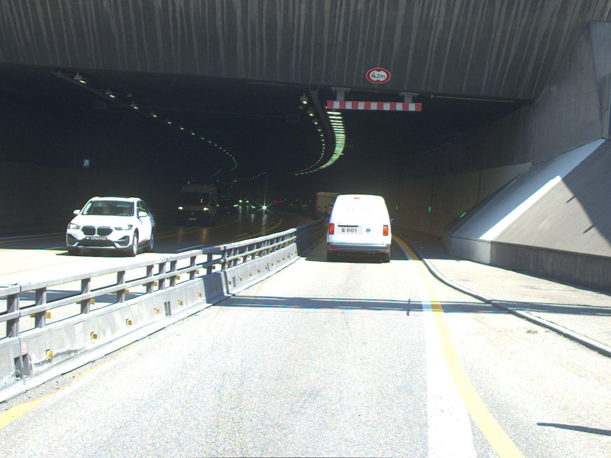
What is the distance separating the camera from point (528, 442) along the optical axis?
9.00m

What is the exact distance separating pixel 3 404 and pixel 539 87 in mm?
32340

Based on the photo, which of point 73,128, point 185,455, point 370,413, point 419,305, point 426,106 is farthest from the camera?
point 73,128

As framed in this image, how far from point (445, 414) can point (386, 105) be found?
31854 millimetres

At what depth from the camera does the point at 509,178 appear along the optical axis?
156 feet

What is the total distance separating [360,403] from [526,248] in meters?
23.2

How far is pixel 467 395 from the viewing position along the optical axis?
11.2m

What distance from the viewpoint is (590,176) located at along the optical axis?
34.7 m

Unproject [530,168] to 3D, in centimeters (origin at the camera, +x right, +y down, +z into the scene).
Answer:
(732, -194, 4271)

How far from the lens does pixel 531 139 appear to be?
4320 centimetres

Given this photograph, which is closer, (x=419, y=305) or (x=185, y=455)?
(x=185, y=455)

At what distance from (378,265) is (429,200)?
42714 millimetres

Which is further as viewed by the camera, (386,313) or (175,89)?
(175,89)

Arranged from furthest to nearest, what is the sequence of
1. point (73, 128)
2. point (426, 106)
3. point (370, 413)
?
1. point (73, 128)
2. point (426, 106)
3. point (370, 413)

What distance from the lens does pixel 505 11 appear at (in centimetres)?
3735

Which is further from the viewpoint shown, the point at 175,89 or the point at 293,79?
the point at 175,89

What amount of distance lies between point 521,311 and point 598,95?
1837cm

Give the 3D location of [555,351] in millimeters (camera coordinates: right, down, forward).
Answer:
(2884, 1399, 15118)

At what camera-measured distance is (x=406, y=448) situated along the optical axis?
8567 millimetres

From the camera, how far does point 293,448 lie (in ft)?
27.9

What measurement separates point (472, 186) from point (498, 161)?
24.2 feet

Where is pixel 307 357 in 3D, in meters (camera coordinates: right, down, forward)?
(0.02, 1.33, 13.73)

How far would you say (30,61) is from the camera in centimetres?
4055
